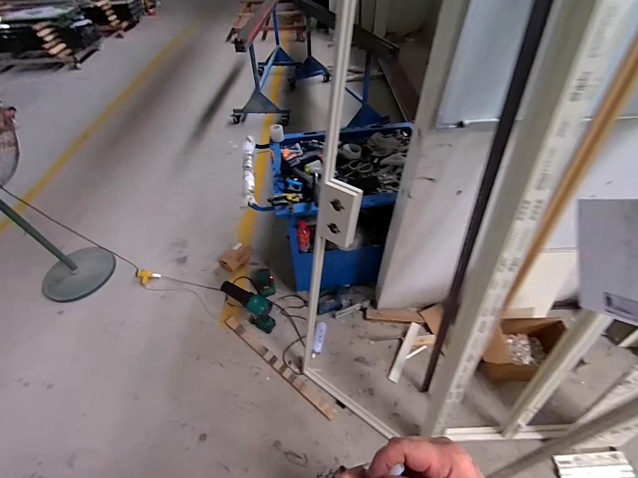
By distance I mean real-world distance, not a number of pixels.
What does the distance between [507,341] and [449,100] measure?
4.217ft

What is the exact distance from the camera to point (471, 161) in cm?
92.2

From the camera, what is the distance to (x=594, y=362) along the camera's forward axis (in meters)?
1.611

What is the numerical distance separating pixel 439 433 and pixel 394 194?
36.59 inches

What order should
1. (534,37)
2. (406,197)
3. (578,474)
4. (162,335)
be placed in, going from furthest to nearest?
(162,335) → (578,474) → (406,197) → (534,37)

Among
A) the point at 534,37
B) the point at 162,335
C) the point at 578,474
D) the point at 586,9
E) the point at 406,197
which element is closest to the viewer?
the point at 586,9

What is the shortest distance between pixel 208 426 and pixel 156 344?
55.1cm

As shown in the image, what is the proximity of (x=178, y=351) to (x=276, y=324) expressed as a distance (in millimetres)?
535

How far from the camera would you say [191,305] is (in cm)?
175.4

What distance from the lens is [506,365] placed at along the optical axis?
1311 millimetres

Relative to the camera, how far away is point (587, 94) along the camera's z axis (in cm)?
43.4

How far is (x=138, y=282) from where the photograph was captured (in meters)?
1.862

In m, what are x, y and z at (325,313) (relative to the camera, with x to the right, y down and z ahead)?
(0.038, 0.423, 1.650)

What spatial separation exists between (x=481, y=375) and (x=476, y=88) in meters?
1.285

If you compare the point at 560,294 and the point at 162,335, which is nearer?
the point at 560,294

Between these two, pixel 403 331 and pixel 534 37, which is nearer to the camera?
pixel 534 37

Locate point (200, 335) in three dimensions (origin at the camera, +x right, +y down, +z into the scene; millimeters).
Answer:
(-665, 539, 1621)

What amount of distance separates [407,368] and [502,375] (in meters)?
0.420

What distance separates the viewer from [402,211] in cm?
109.3

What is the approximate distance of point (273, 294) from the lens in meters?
1.776

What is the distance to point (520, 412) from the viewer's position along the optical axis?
43.93 inches

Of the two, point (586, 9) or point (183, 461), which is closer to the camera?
point (586, 9)

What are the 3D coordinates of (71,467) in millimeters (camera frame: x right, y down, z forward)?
(-1098, 1014, 1282)
